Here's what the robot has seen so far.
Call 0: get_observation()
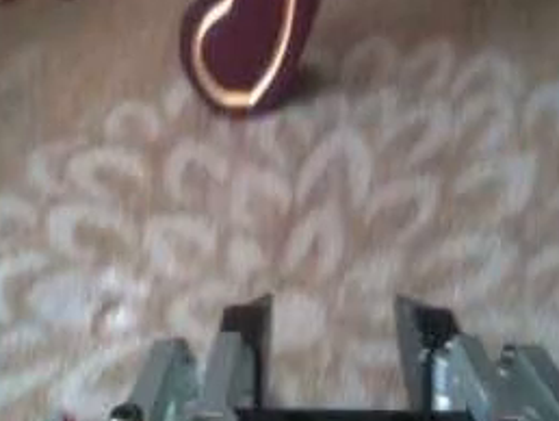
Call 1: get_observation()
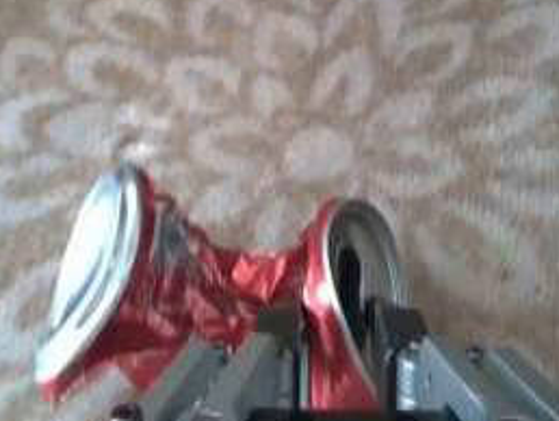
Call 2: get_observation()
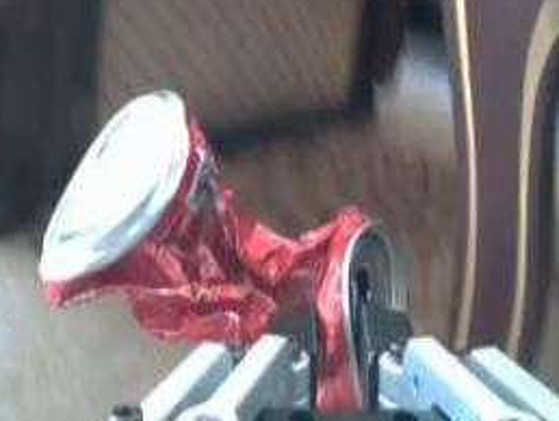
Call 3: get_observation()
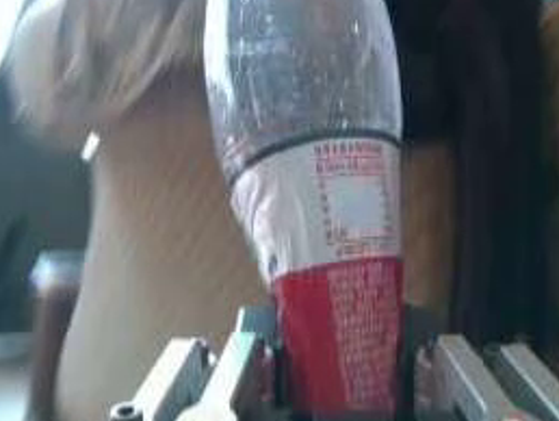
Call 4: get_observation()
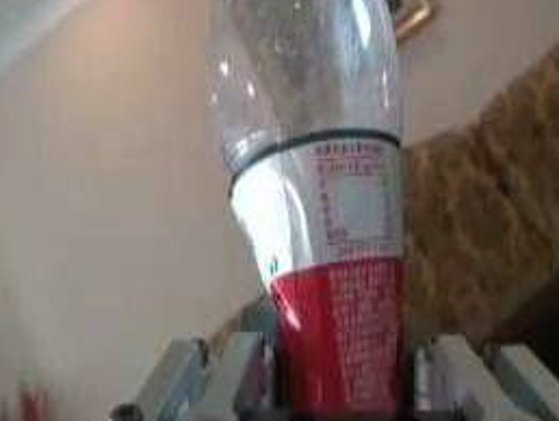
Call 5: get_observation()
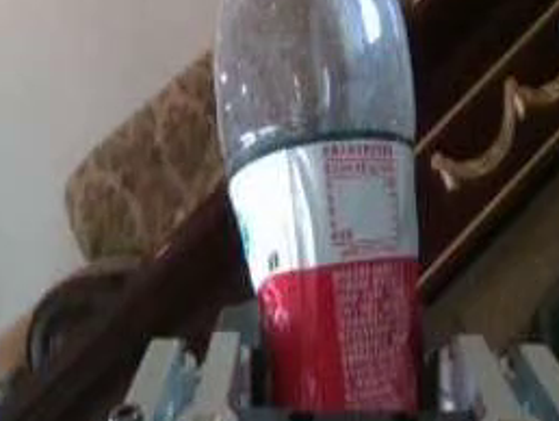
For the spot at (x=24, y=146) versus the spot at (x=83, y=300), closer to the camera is the spot at (x=83, y=300).
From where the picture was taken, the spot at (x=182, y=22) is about 109.7 inches away.
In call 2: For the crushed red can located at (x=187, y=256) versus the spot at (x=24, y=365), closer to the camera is the crushed red can located at (x=187, y=256).
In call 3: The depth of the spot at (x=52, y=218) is 82.6 inches.
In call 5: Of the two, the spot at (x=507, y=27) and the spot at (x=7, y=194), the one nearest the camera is the spot at (x=507, y=27).
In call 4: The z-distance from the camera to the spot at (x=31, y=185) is 122.2 inches.
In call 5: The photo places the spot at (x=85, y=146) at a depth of 108.4 inches.
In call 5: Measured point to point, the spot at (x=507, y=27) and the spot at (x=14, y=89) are 92.5 inches apart.
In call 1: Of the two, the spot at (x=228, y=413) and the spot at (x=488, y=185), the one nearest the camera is the spot at (x=228, y=413).
